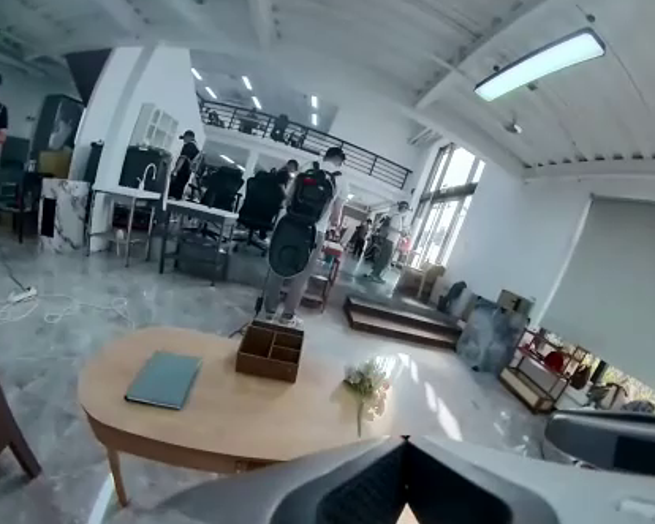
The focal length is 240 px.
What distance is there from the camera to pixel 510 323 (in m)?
1.910

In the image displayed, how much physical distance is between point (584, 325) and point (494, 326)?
97.1 centimetres

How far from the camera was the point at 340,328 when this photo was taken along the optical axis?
2.329 m

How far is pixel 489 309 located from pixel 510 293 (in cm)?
54.2

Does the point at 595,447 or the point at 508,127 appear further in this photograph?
the point at 508,127

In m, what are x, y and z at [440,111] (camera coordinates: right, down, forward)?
(1.179, -1.825, 2.452)

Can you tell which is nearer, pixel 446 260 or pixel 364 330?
pixel 364 330

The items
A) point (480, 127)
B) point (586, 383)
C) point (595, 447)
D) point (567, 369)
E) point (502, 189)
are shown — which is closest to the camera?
point (595, 447)

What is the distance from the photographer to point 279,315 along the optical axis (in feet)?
6.909

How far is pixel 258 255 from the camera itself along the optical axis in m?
3.188

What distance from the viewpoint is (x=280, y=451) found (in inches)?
17.32

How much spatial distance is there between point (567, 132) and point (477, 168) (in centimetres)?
276.4

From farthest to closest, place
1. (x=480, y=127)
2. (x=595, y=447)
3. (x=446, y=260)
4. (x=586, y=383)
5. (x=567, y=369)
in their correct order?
(x=446, y=260)
(x=480, y=127)
(x=567, y=369)
(x=586, y=383)
(x=595, y=447)

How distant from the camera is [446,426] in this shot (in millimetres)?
1117

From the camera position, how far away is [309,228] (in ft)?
5.635

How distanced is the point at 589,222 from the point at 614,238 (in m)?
0.367

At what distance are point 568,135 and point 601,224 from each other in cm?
100.4

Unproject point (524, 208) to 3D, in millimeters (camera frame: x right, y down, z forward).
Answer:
(2555, -878, 2545)

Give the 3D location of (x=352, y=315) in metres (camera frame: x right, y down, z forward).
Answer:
(0.251, 0.575, 2.529)

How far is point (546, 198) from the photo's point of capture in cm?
221.8

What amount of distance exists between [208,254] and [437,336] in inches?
111.77

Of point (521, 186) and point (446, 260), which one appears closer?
point (521, 186)

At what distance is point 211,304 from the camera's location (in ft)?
7.037
